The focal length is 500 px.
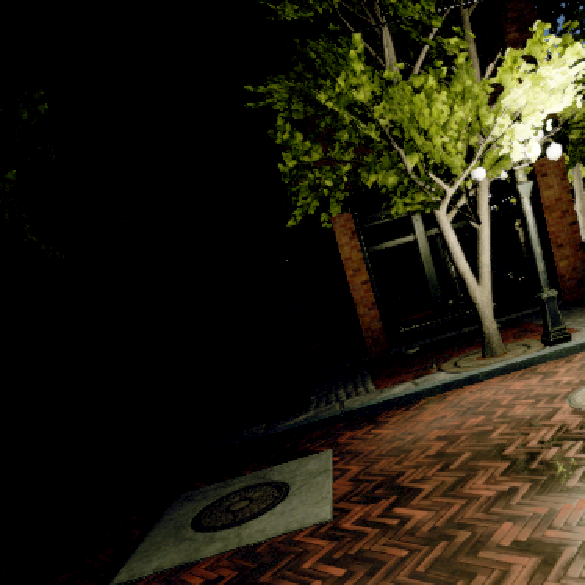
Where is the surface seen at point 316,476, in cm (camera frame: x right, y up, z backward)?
(28, -208, -545)

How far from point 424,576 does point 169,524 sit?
133 inches

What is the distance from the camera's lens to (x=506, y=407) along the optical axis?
18.8 ft

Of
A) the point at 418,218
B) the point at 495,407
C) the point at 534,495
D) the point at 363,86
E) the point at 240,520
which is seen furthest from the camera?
the point at 418,218

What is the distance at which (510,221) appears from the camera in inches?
596

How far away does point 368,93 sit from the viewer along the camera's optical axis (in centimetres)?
689

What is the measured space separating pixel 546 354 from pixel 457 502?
4.35 meters

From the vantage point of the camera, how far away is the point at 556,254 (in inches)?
456

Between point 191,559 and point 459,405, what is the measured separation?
12.6 ft

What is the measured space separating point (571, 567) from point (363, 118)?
24.7 feet

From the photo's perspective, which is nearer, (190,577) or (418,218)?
(190,577)

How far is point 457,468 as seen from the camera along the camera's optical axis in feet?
14.6

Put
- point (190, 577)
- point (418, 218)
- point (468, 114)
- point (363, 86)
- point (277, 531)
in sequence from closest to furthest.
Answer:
point (190, 577), point (277, 531), point (363, 86), point (468, 114), point (418, 218)

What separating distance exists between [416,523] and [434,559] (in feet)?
1.85

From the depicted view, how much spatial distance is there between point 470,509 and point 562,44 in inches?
305

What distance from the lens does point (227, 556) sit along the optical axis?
13.9 feet

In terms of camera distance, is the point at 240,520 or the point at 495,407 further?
the point at 495,407

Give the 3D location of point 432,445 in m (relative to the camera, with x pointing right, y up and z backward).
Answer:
(1.57, -1.71, -5.27)

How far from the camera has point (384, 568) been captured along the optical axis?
3208 mm

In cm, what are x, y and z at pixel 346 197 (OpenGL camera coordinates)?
(132, 211, -1185)

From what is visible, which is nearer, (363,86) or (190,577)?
(190,577)

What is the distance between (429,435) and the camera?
5.60m

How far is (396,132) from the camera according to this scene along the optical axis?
753 cm
